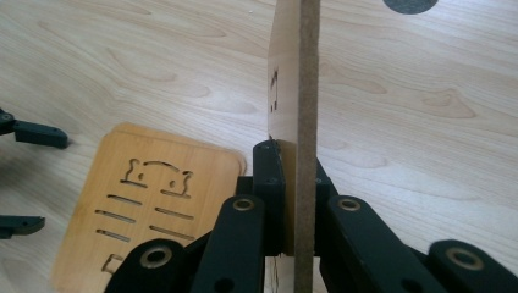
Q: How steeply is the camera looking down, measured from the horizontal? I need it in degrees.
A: about 70 degrees
